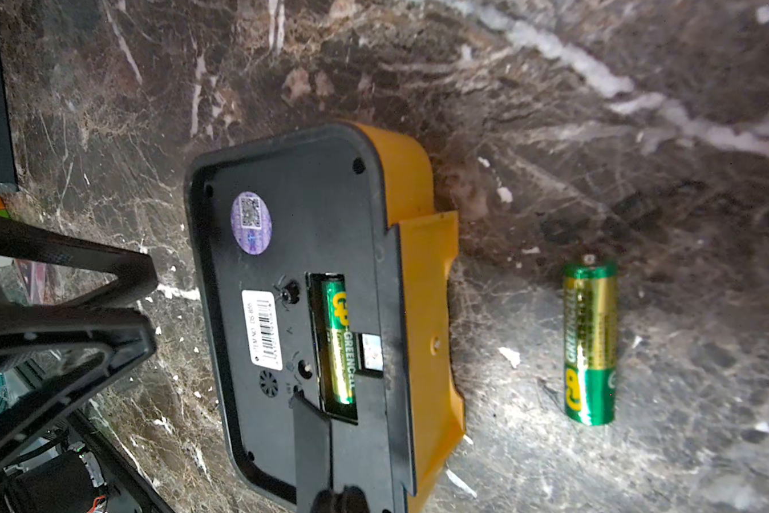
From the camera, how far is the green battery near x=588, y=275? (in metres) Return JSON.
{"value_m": 0.112}

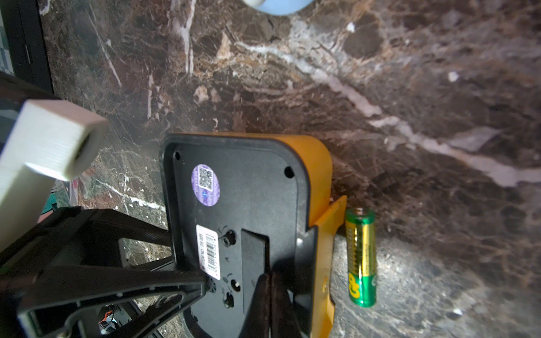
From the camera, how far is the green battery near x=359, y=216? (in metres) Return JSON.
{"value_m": 0.093}

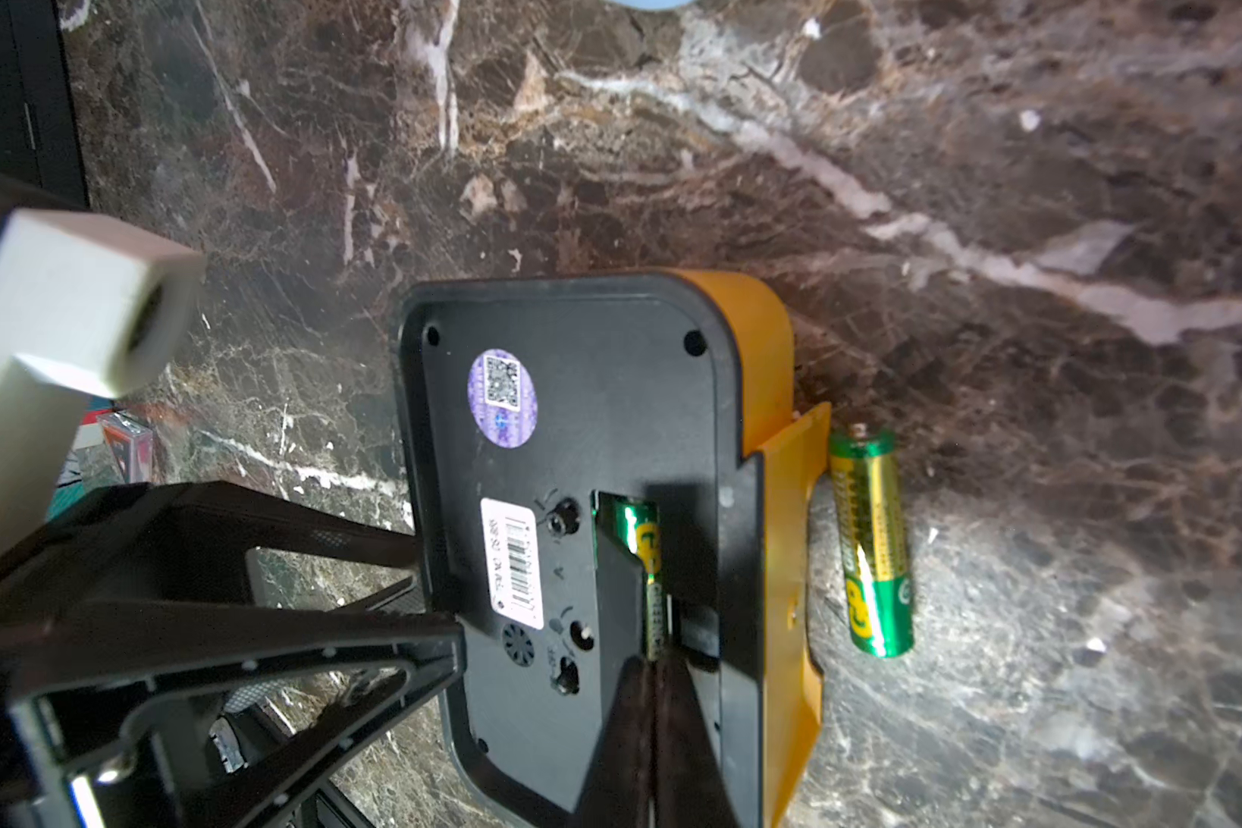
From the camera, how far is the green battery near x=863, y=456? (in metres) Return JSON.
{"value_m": 0.109}

